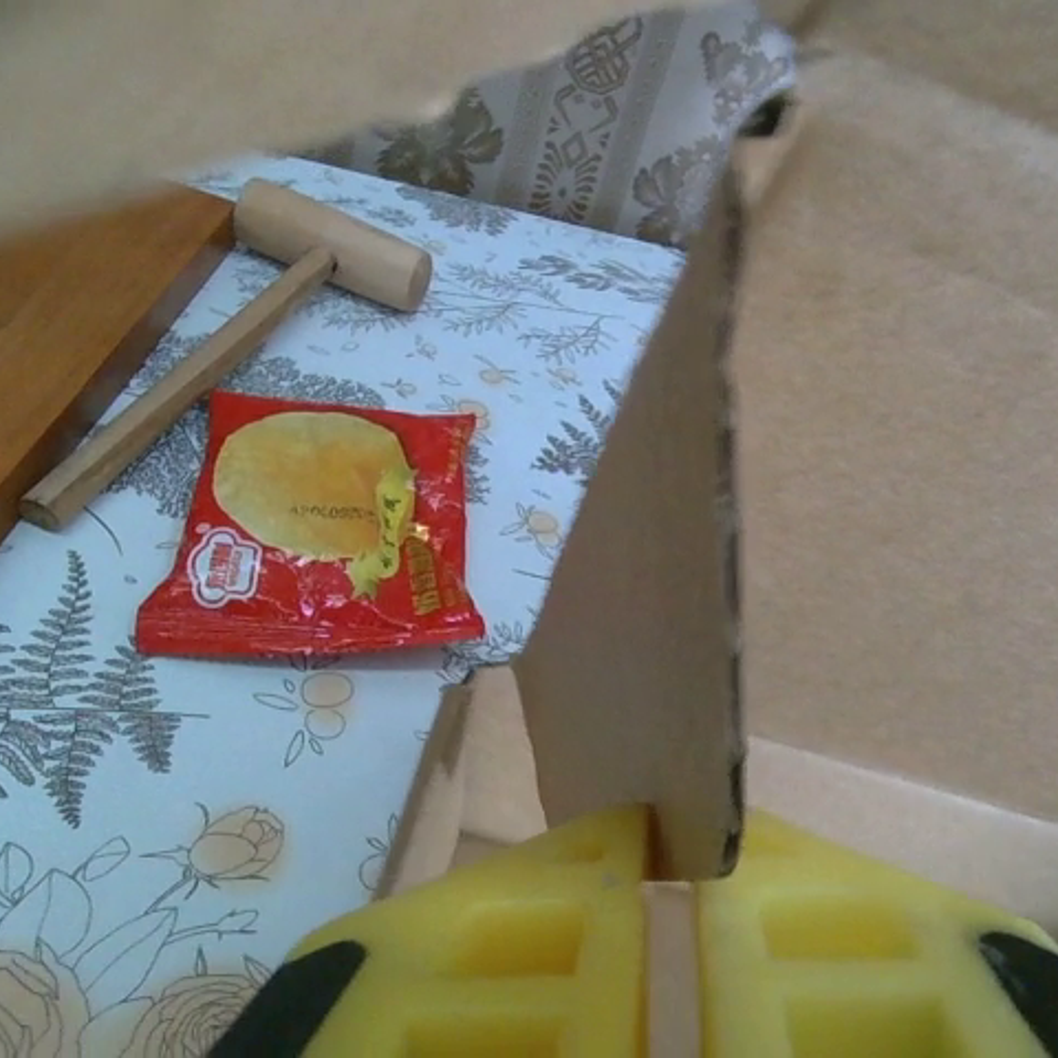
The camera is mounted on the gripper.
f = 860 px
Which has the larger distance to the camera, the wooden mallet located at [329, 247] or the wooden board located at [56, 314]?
the wooden mallet
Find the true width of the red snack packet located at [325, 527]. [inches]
approximately 3.1 in
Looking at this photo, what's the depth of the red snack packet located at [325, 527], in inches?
approximately 9.5 in
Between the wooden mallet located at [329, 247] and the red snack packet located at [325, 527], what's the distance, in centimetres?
approximately 14.6 cm
